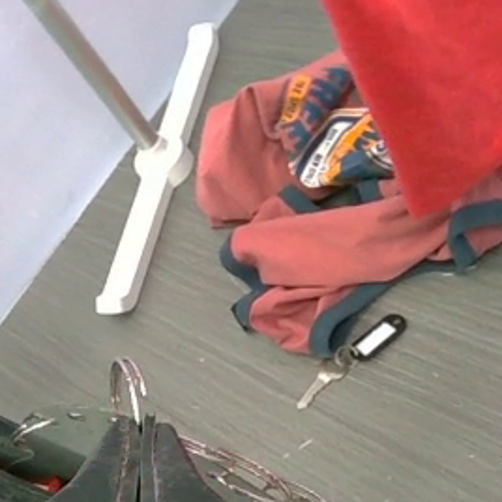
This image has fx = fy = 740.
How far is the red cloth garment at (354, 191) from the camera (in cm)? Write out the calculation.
True span ≈ 18.9 cm
Endpoints: (291, 74), (401, 278)
Apparent span = √((401 - 291)² + (278 - 74)²) = 232 px
Depth = focal length · true span / apparent span = 740 · 18.9 / 232 = 60.3 cm
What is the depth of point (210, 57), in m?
0.819
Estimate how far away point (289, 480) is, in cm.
54.0
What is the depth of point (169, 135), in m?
0.767
